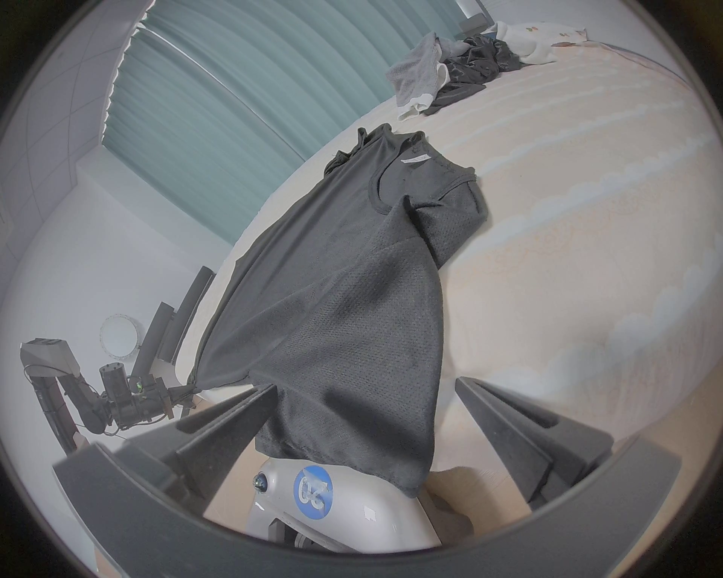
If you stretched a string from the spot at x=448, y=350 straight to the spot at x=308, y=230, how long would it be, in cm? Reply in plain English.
The spot at x=448, y=350 and the spot at x=308, y=230 are 25.4 cm apart.

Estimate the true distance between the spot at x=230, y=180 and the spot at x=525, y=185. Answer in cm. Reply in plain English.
The estimated distance from the spot at x=525, y=185 to the spot at x=230, y=180 is 231.0 cm.

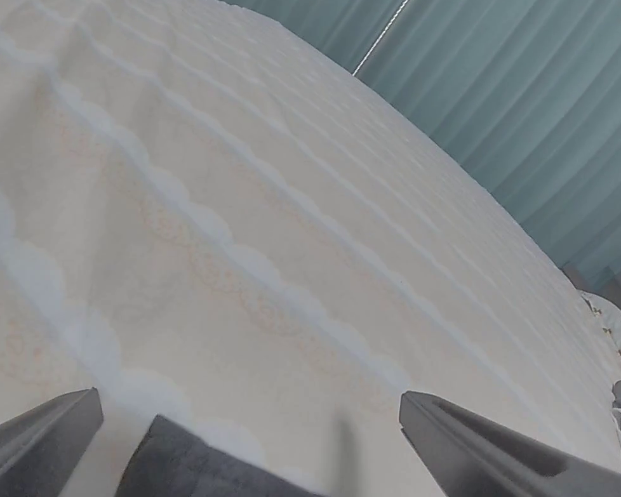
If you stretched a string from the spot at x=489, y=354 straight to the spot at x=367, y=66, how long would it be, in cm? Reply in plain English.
The spot at x=489, y=354 and the spot at x=367, y=66 are 132.8 cm apart.

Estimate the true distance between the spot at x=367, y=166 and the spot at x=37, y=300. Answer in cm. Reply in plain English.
The estimated distance from the spot at x=37, y=300 to the spot at x=367, y=166 is 32.7 cm.

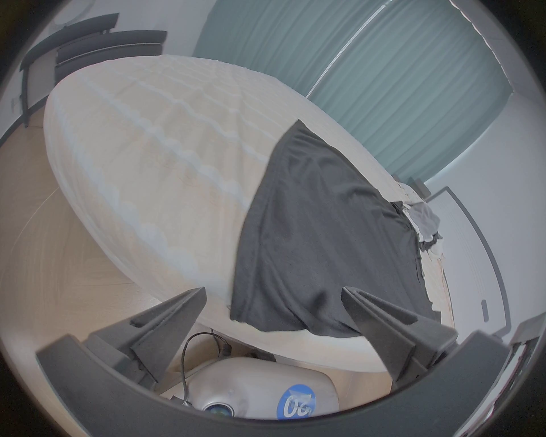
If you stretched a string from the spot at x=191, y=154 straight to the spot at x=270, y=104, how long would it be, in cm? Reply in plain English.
The spot at x=191, y=154 and the spot at x=270, y=104 are 33.8 cm apart.

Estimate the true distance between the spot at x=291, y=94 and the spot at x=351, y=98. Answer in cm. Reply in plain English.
The estimated distance from the spot at x=351, y=98 to the spot at x=291, y=94 is 92.5 cm.

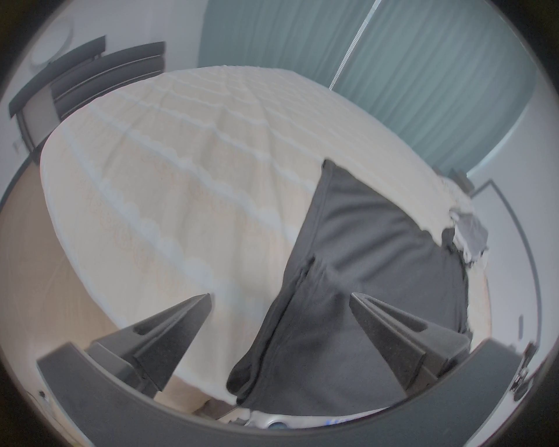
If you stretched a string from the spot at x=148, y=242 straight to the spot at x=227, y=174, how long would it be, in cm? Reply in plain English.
The spot at x=148, y=242 and the spot at x=227, y=174 are 10.4 cm apart.

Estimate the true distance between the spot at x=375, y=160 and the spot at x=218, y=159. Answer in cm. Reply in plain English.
The estimated distance from the spot at x=218, y=159 to the spot at x=375, y=160 is 37.7 cm.

